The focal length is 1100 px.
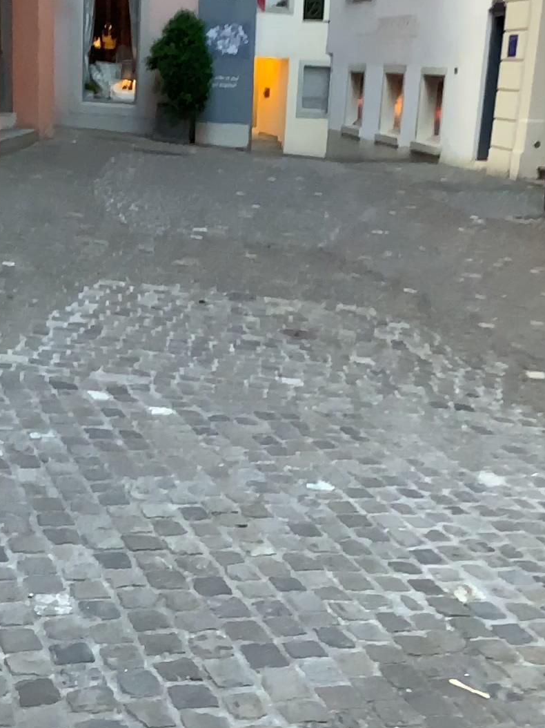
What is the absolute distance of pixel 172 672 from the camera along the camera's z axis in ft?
7.58

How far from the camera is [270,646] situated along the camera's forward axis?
8.17ft

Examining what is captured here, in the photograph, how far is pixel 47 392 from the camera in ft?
13.1

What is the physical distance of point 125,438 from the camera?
365cm

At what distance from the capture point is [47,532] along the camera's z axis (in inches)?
112

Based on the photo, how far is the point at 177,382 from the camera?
4371 millimetres

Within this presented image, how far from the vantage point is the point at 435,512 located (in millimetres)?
3484

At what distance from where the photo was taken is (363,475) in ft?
12.1

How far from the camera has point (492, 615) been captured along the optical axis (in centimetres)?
283
